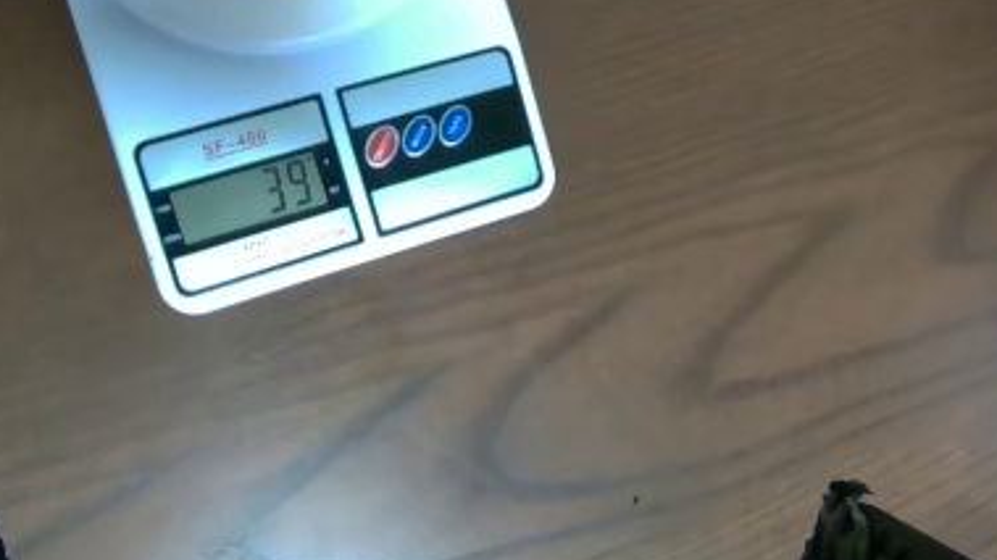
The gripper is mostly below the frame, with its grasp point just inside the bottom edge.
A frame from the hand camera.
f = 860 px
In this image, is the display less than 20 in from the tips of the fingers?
Yes.
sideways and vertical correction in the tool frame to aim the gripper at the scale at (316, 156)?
Left by 1.3 in; down by 1.3 in.
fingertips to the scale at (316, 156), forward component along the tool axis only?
8.6 in.
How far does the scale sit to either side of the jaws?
Left by 1.3 in.
